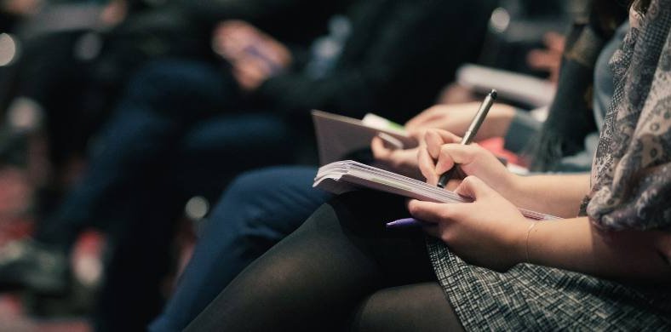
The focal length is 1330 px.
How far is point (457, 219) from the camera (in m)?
1.457
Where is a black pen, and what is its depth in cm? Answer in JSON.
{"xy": [471, 133], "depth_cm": 163.5}
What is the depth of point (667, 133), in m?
1.336
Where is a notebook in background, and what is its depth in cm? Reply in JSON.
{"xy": [353, 134], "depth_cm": 182.0}
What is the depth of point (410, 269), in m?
1.517
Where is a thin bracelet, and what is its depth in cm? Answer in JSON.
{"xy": [527, 239], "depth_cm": 145.1}
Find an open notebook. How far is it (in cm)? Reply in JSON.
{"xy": [390, 184], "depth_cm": 147.3}
